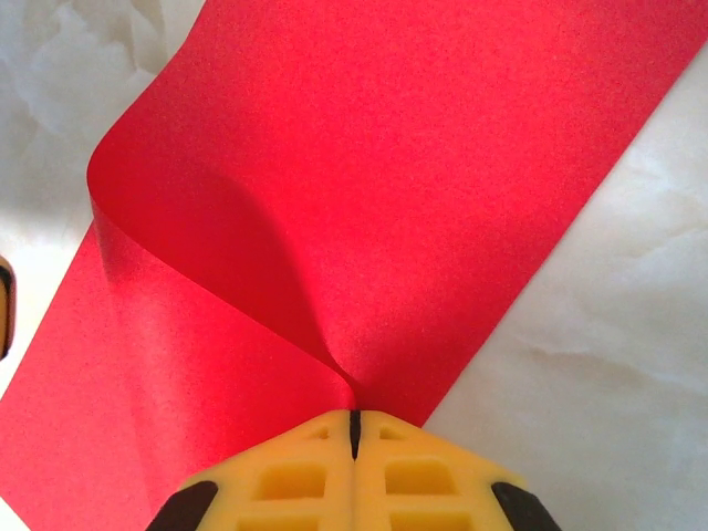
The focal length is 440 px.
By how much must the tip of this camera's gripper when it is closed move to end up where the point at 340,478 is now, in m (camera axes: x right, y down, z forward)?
(-0.003, -0.004, -0.029)

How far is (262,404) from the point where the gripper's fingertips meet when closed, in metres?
0.022

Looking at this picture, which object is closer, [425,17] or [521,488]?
[521,488]

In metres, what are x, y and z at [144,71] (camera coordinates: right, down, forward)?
(-0.052, -0.049, 0.107)

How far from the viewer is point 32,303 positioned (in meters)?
0.119

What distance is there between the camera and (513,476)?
0.065m

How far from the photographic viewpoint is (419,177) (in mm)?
89

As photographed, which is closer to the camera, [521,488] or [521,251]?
[521,488]

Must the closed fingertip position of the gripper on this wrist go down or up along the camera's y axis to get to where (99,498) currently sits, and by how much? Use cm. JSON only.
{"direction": "down", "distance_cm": 2.5}

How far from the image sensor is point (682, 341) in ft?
0.259

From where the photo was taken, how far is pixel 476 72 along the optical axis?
86 millimetres

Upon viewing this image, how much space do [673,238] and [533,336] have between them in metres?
0.031

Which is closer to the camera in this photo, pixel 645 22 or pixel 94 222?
pixel 645 22

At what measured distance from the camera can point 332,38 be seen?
9.4 centimetres

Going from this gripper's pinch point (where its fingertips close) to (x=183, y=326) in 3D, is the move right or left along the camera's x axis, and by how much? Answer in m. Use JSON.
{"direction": "left", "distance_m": 0.041}

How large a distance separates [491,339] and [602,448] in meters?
0.029

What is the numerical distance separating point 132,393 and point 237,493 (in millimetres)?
61

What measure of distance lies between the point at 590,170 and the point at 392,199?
38mm

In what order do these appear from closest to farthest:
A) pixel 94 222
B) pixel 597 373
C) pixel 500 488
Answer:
pixel 500 488, pixel 597 373, pixel 94 222

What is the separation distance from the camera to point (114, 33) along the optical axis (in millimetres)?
108

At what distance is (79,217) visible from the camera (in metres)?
0.113

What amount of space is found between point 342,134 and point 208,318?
51 mm

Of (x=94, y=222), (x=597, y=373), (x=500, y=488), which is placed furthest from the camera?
(x=94, y=222)

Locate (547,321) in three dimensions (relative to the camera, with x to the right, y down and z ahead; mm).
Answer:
(38, 10, 85)

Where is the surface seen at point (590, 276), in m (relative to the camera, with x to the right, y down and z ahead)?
(0.045, 0.001, 0.083)

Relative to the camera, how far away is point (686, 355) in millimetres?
79

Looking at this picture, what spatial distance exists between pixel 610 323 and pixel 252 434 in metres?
0.079
